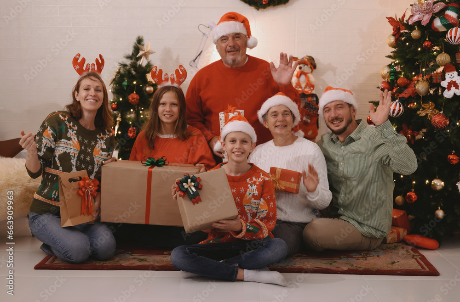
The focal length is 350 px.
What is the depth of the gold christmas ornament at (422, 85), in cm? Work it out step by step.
Opposite edges: (421, 77), (421, 96)
Actual size ≈ 15.1 cm
Size in pixels = 96 − 77 = 19 px
Depth = focal length × actual size ÷ size in pixels = 350 × 15.1 ÷ 19 = 278.2 cm
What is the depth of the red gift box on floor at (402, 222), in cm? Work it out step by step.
Opposite edges: (393, 208), (408, 233)
Actual size ≈ 24.9 cm
Size in pixels = √((408 − 393)² + (233 − 208)²) = 29 px
Depth = focal length × actual size ÷ size in pixels = 350 × 24.9 ÷ 29 = 300.5 cm
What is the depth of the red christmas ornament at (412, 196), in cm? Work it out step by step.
Opposite edges: (406, 200), (415, 193)
Actual size ≈ 9.8 cm
Size in pixels = √((415 − 406)² + (200 − 193)²) = 11 px
Depth = focal length × actual size ÷ size in pixels = 350 × 9.8 ÷ 11 = 311.8 cm
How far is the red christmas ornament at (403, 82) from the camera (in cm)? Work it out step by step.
Opposite edges: (396, 81), (410, 81)
Actual size ≈ 11.3 cm
Size in pixels = 410 − 396 = 14 px
Depth = focal length × actual size ÷ size in pixels = 350 × 11.3 ÷ 14 = 282.5 cm
